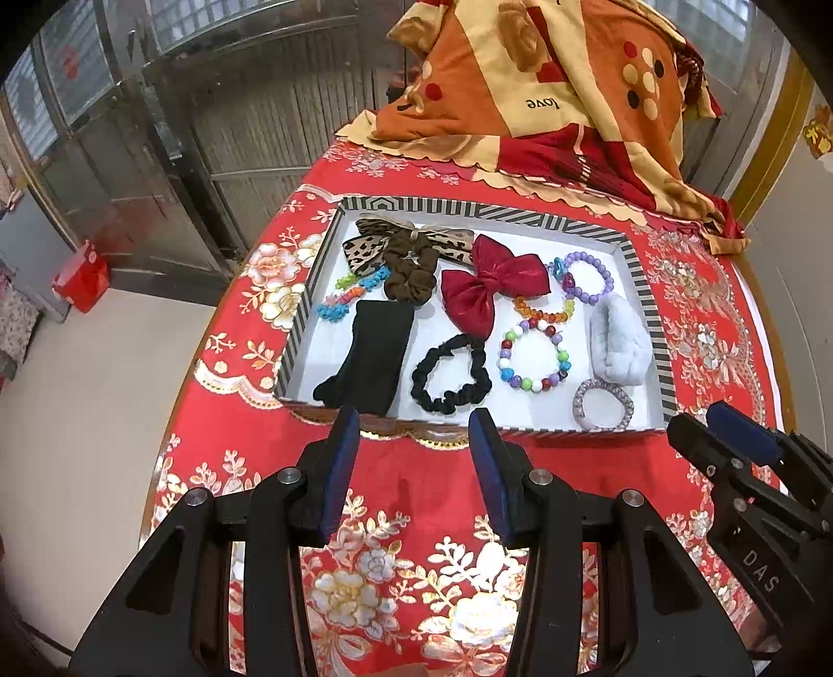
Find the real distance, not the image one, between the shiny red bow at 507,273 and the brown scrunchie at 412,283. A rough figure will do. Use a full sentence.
Measured in 3D, the distance from the shiny red bow at 507,273 to the brown scrunchie at 412,283 is 9 cm.
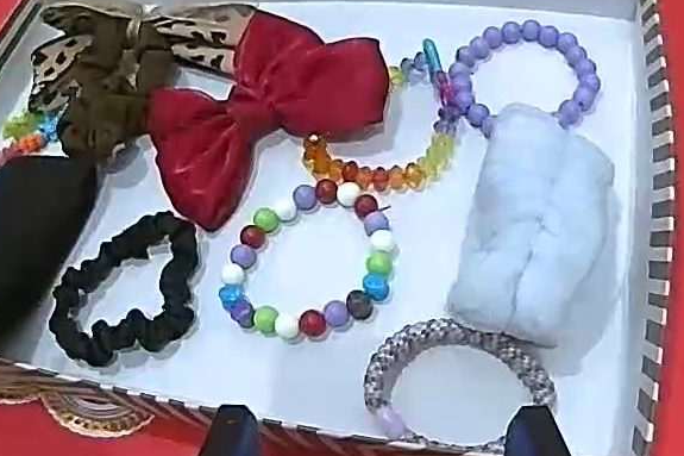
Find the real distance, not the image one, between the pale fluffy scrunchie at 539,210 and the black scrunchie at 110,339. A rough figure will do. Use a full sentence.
Measured in 3D, the distance from the pale fluffy scrunchie at 539,210 to the black scrunchie at 110,339 is 16 cm.
